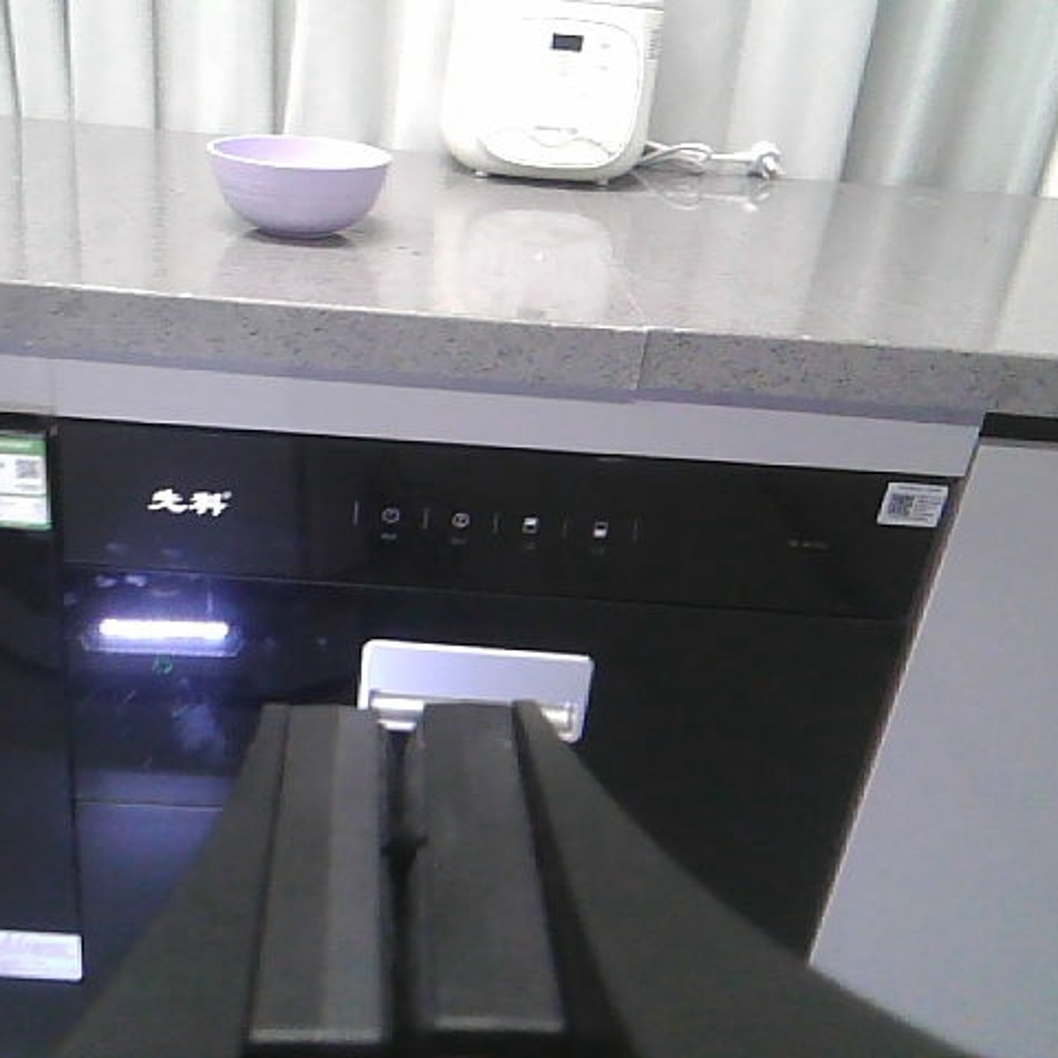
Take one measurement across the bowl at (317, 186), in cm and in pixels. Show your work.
Actual size ≈ 11.6 cm
Endpoints: (219, 186), (380, 186)
Size in the image = 380 - 219 = 161 px
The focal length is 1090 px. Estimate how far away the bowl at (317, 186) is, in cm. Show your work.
Distance from the camera = focal length · actual size / size in the image = 1090 · 11.6 / 161 = 78.5 cm
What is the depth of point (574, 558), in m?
0.75
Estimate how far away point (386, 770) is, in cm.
10.2
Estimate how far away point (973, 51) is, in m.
1.23
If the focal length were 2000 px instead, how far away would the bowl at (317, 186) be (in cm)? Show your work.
Distance from the camera = focal length · actual size / size in the image = 2000 · 11.6 / 161 = 144.1 cm
